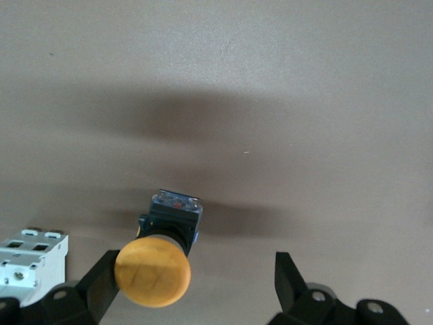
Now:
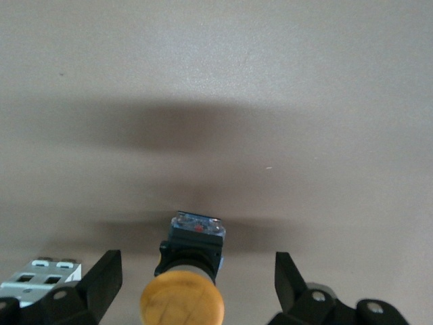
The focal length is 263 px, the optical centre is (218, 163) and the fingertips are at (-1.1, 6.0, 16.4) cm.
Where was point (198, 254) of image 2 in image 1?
[173, 227]
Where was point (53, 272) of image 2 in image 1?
[41, 241]
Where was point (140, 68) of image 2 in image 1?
[126, 52]
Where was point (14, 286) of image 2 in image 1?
[4, 251]
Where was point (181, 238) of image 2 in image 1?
[160, 213]
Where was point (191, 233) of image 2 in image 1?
[170, 209]
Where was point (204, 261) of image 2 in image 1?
[178, 233]
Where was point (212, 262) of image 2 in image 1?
[185, 235]
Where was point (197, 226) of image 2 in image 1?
[176, 203]
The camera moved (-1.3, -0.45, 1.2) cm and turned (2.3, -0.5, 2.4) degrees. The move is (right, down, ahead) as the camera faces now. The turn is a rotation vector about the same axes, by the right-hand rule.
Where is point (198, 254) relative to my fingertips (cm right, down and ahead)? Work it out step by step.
Same point in image 1: (173, 227)
Lens distortion: small
With the camera's turn undone = (173, 227) rotated by (-2.3, 0.5, -2.4) degrees = (178, 240)
Disparity in x = 178 - 198 = -20 px
Pixels from centre = 178 - 218 = -40 px
Depth = (focal length * move right - pixels from centre * move ahead) / disparity = (263 * (-1.3) - (-40) * 1.2) / (-20) = (-341.9 - (-48)) / (-20) = -293.9 / (-20) = 14.7 cm
Right of the camera = (x - centre x) * depth / focal length = (198 - 218) * 14.7 / 263 = -1.1 cm
Down from the camera = (y - centre y) * depth / focal length = (254 - 163) * 14.7 / 263 = 5.1 cm
From the fingertips = (right, down, depth) - fingertips = (-1.1, 5.1, 14.7) - (-1.1, 6.0, 16.4) = (0.0, -0.9, -1.7) cm
Is that point where the fingertips would close? maybe
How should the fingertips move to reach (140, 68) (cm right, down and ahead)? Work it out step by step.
Same point in image 1: (126, 52)
Lens distortion: small
With the camera's turn undone = (126, 52) rotated by (-2.3, 0.5, -2.4) degrees = (126, 68)
Disparity in x = 126 - 140 = -14 px
Pixels from centre = 126 - 218 = -92 px
Depth = (focal length * move right - pixels from centre * move ahead) / disparity = (263 * (-1.3) - (-92) * 1.2) / (-14) = (-341.9 - (-110.4)) / (-14) = -231.5 / (-14) = 16.5 cm
Right of the camera = (x - centre x) * depth / focal length = (140 - 218) * 16.5 / 263 = -4.9 cm
Down from the camera = (y - centre y) * depth / focal length = (68 - 163) * 16.5 / 263 = -6.0 cm
From the fingertips = (right, down, depth) - fingertips = (-4.9, -6.0, 16.5) - (-1.1, 6.0, 16.4) = (-3.8, -12.0, 0.1) cm
Is that point where the fingertips would close? no
